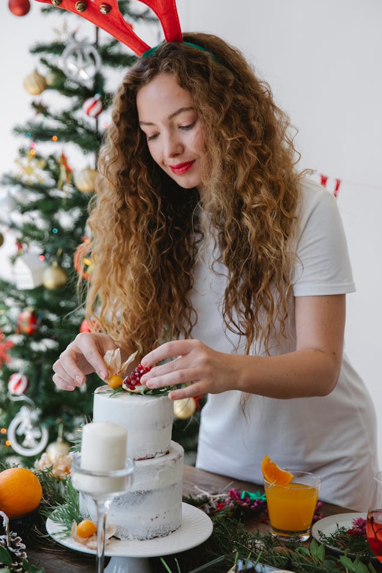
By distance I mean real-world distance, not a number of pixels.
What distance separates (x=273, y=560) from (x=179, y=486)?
0.21 meters

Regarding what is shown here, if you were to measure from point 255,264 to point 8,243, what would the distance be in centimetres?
277

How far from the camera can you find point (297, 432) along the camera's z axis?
1651 mm

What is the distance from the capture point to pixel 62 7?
5.41 feet

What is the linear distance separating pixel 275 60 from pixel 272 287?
1.99 meters

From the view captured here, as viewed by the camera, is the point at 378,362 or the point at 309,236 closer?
the point at 309,236

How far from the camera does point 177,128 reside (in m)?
1.55

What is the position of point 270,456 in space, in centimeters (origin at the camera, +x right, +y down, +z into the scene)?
(20, 43, 166)

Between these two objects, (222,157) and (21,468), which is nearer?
(21,468)

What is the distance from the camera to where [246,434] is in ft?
5.51

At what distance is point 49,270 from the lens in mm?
2744

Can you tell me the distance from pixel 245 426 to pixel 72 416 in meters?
1.44

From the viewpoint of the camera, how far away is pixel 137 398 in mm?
1139

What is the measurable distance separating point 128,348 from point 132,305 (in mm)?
118

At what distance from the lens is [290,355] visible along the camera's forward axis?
1395 millimetres

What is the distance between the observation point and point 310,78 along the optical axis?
3.13 metres

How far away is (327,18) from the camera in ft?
9.99

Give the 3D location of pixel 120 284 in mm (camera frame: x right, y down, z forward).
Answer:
(-191, -6, 1793)

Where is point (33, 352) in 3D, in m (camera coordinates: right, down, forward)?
(-0.70, 0.29, 2.93)

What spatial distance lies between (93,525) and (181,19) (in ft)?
10.3

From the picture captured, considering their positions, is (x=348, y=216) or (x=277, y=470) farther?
(x=348, y=216)

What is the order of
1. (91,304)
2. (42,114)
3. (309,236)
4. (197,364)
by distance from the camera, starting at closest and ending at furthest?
(197,364)
(309,236)
(91,304)
(42,114)

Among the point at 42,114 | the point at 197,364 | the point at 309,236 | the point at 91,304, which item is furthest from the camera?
the point at 42,114
